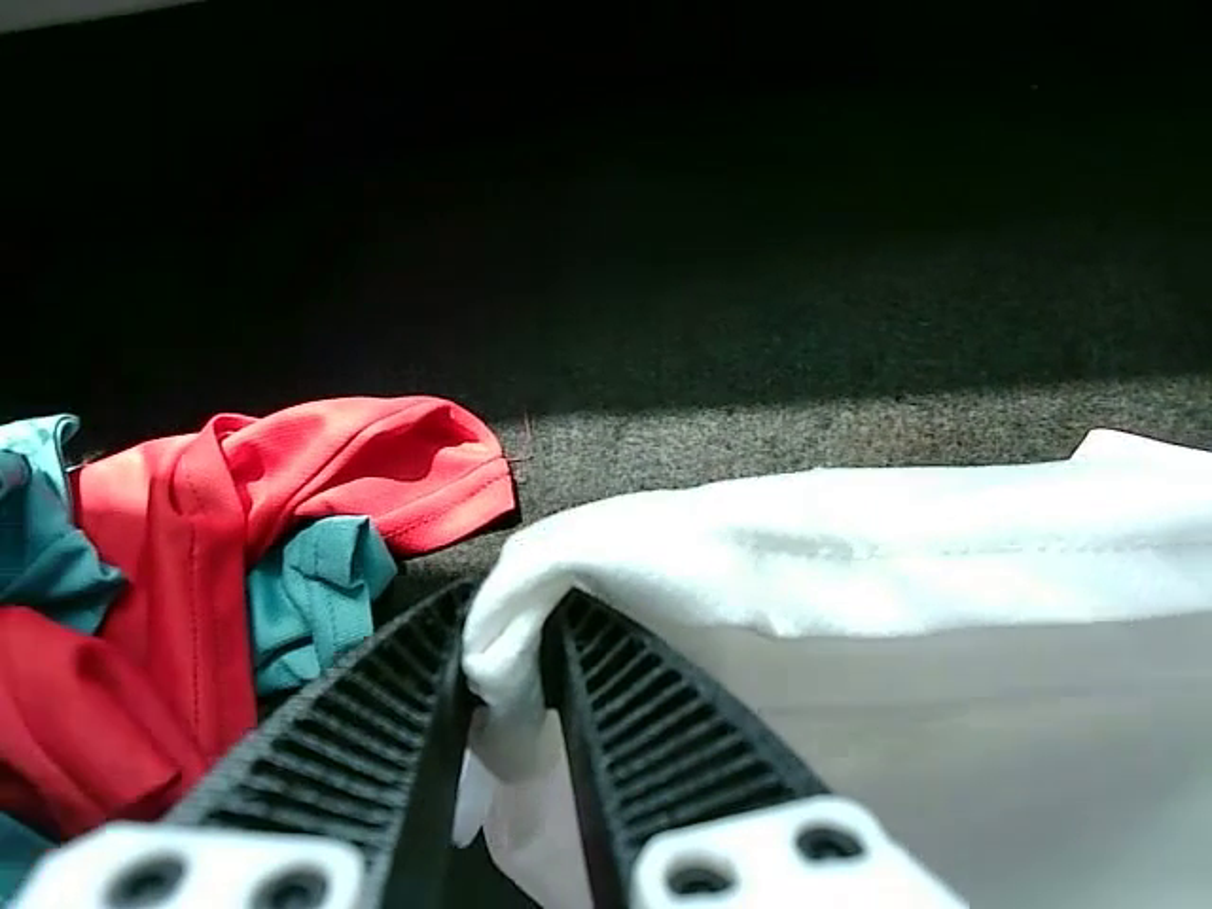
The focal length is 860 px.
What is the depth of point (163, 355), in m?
0.344
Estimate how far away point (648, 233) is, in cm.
31.4
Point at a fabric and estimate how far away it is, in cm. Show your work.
Location: (313, 588)
Edge pixels: (252, 639), (389, 551)
Span in the image = sqrt((389 - 252)^2 + (639 - 551)^2) = 163 px
Physical span: about 4.8 cm
Depth = focal length * physical span / span in the image = 860 * 4.8 / 163 = 25.3 cm
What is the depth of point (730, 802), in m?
0.083
